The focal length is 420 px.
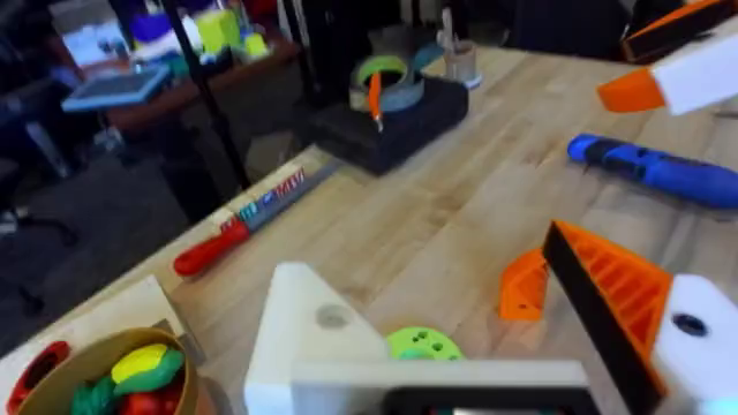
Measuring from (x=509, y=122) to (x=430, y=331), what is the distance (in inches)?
17.31

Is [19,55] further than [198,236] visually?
Yes

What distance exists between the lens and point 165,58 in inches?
58.81

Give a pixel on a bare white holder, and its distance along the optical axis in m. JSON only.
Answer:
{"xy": [302, 334], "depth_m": 0.101}

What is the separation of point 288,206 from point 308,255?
11.3 centimetres

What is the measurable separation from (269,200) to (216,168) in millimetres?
1771

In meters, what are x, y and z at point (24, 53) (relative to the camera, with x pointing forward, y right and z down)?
(2.762, -2.243, -1.041)

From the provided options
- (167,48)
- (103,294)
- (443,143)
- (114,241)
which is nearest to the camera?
(103,294)

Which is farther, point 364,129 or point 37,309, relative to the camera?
point 37,309

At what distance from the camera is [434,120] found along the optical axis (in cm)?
67.4

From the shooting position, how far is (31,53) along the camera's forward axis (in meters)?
2.78

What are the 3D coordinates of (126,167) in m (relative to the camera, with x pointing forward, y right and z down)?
(2.582, -1.473, -0.271)

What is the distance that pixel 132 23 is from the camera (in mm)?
1690

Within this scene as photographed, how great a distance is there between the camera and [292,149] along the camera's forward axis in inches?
90.96

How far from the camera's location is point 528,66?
0.85 meters

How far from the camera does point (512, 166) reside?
617 millimetres

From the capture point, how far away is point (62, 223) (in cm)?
219.3

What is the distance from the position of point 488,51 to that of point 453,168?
44.5cm
